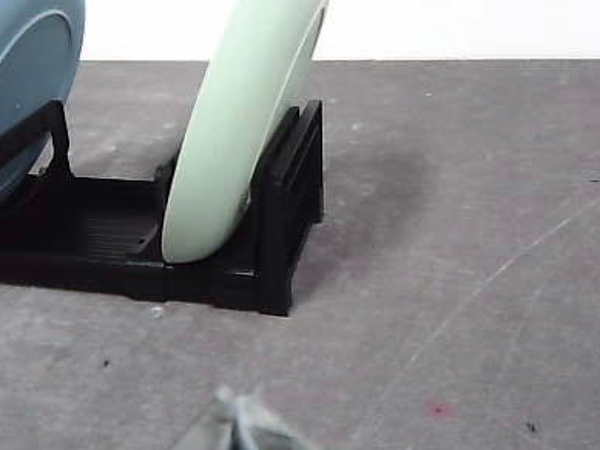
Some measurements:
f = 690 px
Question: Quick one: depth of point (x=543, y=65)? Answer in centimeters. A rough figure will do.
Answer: 71 centimeters

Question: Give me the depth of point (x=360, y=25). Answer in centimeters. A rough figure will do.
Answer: 75 centimeters

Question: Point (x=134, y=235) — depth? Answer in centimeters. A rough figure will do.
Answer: 44 centimeters

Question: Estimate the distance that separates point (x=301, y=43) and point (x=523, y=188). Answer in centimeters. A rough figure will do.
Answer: 23 centimeters

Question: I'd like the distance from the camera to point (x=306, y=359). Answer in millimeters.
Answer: 333 millimeters

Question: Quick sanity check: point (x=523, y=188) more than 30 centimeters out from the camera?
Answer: yes

